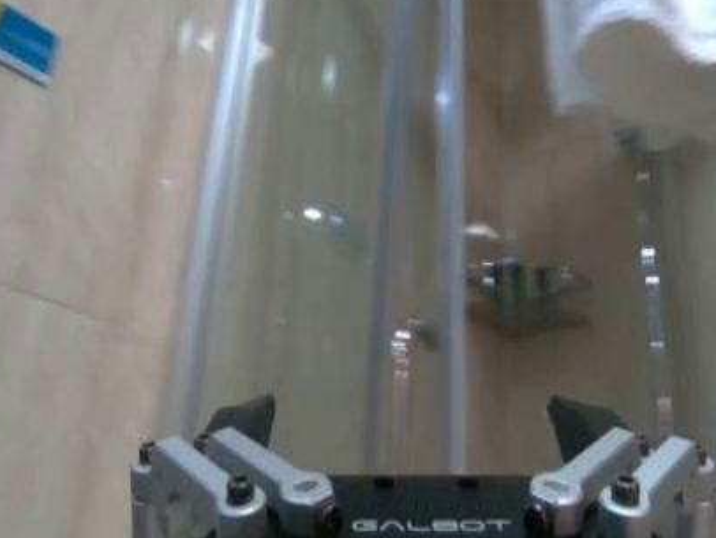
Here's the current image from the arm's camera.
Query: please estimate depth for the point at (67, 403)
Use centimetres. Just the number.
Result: 74.0
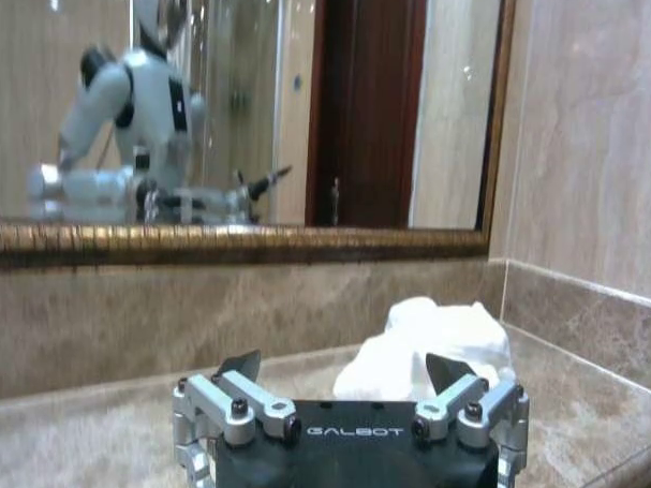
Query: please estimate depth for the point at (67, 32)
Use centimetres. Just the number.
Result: 136.7
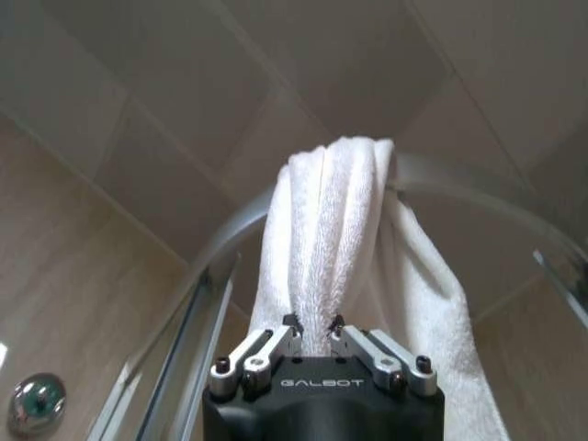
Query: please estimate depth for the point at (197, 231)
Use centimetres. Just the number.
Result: 97.0
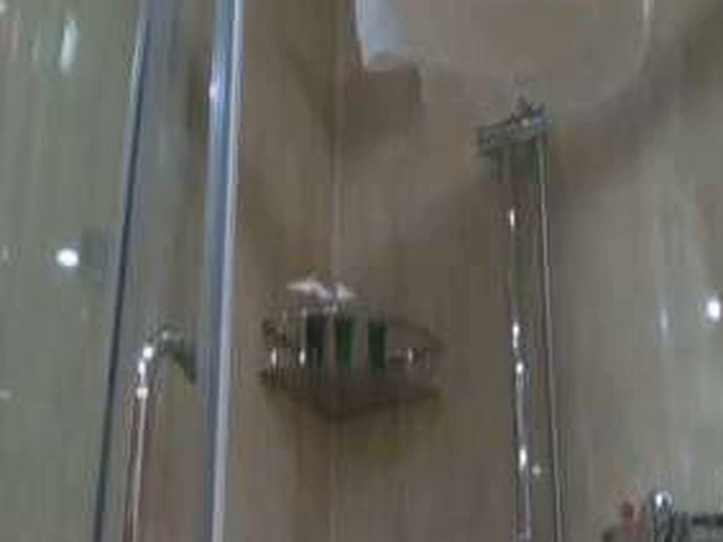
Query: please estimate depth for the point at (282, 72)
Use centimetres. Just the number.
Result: 154.8
